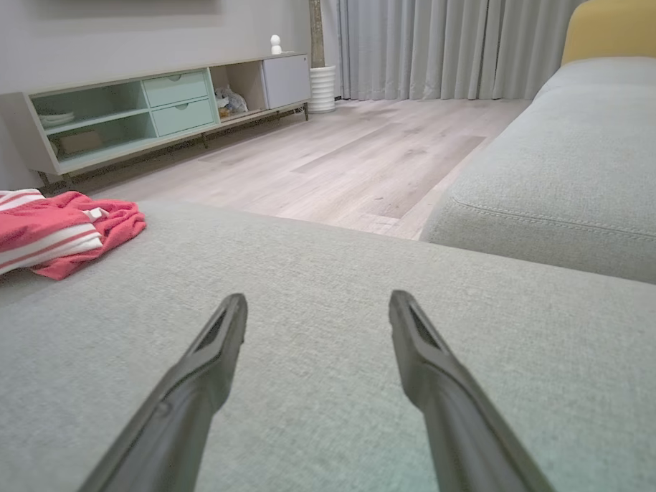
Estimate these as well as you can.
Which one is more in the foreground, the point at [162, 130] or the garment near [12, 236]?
garment near [12, 236]
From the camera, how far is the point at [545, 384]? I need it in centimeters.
16.1
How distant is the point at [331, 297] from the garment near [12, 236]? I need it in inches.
10.3
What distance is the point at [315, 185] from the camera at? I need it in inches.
63.5
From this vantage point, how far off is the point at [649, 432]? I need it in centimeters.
13.6
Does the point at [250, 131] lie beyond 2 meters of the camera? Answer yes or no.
Yes
